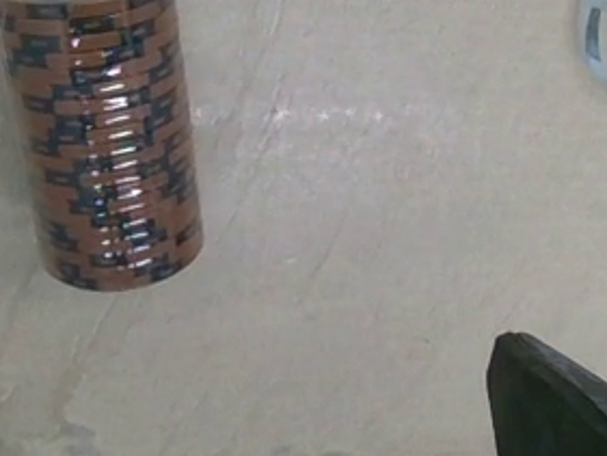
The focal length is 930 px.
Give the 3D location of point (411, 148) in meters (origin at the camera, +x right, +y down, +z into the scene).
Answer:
(0.031, -0.023, 0.268)

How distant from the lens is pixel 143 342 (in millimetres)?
270

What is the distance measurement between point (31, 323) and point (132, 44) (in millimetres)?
100

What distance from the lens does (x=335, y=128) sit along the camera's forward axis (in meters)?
0.26

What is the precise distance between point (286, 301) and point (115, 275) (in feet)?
0.26

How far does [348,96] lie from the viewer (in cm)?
25.4

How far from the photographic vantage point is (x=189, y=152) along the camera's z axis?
21.2 centimetres

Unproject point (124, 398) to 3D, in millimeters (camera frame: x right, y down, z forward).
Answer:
(-53, 50, 277)

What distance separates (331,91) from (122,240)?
0.08m

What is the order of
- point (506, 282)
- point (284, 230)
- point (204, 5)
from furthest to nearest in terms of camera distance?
point (506, 282)
point (284, 230)
point (204, 5)

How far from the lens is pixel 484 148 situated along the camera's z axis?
27.6cm

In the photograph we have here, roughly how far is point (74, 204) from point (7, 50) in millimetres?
36

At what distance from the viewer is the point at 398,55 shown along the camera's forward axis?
253mm

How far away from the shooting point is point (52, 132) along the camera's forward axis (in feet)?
0.64

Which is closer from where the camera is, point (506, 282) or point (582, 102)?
point (582, 102)

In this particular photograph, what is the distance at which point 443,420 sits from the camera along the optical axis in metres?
0.32

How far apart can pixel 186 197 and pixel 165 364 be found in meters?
0.08

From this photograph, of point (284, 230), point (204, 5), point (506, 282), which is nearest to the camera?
point (204, 5)

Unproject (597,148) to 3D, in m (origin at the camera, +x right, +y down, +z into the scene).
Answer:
(0.090, -0.025, 0.290)

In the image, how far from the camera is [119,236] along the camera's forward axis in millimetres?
208

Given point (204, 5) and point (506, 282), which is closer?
point (204, 5)

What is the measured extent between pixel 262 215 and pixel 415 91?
0.180ft
